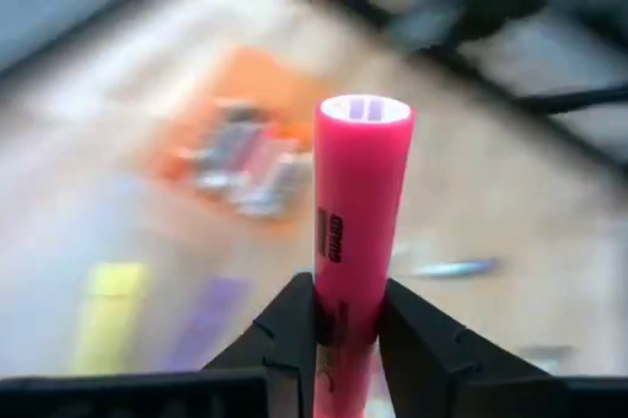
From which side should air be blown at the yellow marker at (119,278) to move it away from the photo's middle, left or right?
right
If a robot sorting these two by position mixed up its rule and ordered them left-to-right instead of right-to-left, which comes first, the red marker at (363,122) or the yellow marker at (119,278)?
the yellow marker
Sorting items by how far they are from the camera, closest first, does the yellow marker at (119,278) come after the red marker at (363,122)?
yes
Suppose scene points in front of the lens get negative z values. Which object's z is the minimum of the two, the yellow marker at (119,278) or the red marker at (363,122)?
the yellow marker
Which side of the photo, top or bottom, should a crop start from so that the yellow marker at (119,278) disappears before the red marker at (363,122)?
bottom
